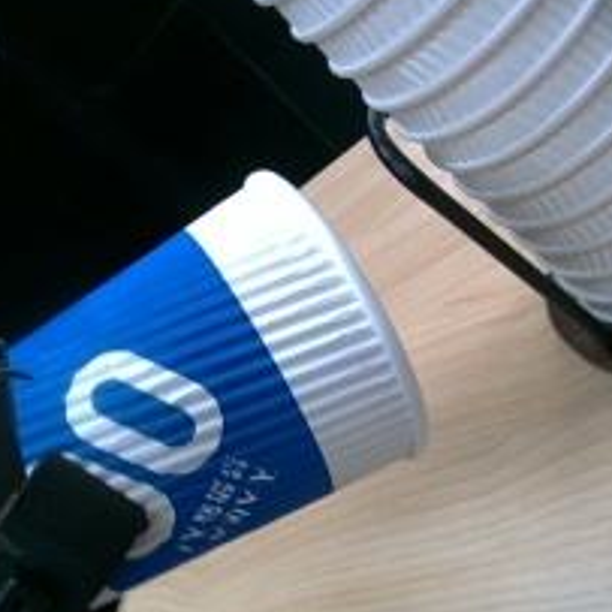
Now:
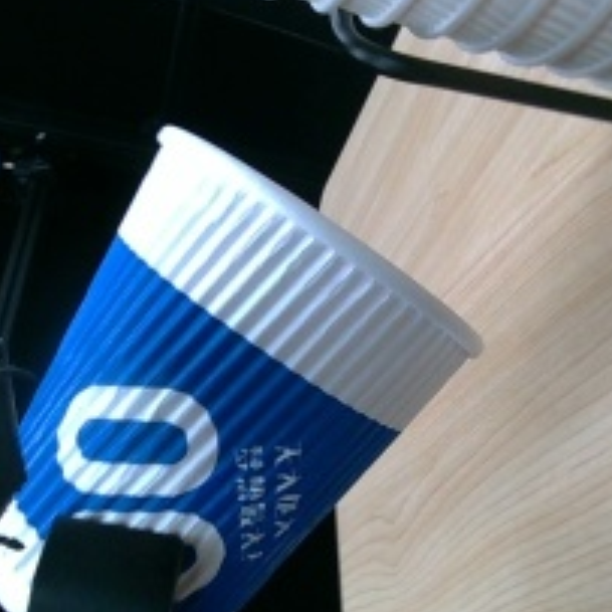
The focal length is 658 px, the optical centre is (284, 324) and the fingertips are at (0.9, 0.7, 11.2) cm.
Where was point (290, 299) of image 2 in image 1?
[319, 343]
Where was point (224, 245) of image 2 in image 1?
[288, 279]
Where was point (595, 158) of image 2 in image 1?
[504, 312]
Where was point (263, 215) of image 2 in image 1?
[329, 272]
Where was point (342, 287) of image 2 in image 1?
[363, 352]
